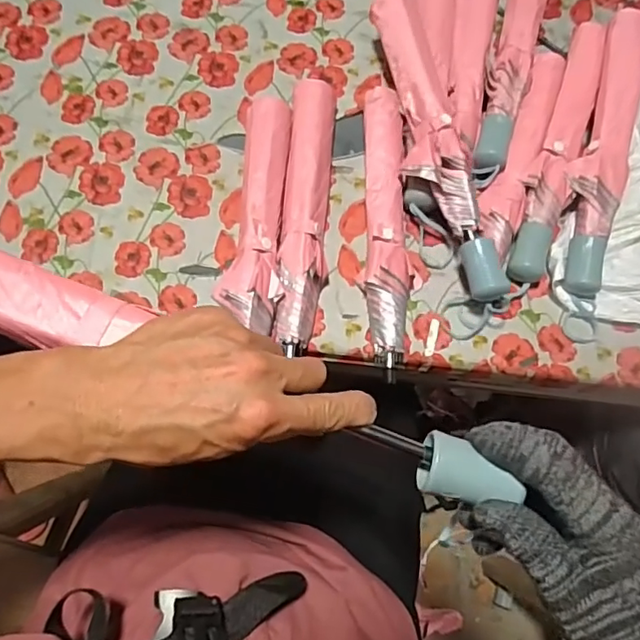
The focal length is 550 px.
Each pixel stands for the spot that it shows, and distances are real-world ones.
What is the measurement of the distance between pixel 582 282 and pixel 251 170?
374 mm

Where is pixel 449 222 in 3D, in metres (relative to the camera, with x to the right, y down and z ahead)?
(0.135, -0.102, 0.572)

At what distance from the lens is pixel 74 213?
614 mm

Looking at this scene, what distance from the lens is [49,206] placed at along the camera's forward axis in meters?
0.617

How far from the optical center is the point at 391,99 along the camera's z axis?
2.027ft

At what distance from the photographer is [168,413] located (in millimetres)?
274

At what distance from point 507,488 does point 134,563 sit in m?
0.295

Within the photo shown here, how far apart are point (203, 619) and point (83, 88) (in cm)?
60.1

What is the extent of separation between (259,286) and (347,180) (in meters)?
0.182

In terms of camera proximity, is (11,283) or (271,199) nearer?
(11,283)

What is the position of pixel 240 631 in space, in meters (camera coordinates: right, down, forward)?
(-0.055, 0.216, 0.389)

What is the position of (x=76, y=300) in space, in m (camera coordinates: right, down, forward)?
(-0.140, -0.012, 0.320)

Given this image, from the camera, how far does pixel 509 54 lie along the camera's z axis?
64.6 cm

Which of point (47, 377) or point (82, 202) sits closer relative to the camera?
point (47, 377)

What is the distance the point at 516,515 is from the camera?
0.306 metres

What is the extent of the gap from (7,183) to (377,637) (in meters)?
0.600

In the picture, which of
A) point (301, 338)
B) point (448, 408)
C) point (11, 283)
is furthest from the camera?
point (448, 408)

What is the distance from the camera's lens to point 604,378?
0.577 m

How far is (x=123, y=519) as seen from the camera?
507mm

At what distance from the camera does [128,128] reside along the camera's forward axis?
0.651 meters

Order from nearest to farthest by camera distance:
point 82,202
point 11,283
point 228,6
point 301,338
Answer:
point 11,283 → point 301,338 → point 82,202 → point 228,6

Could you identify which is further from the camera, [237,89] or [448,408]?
[448,408]

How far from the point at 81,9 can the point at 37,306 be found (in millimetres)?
576
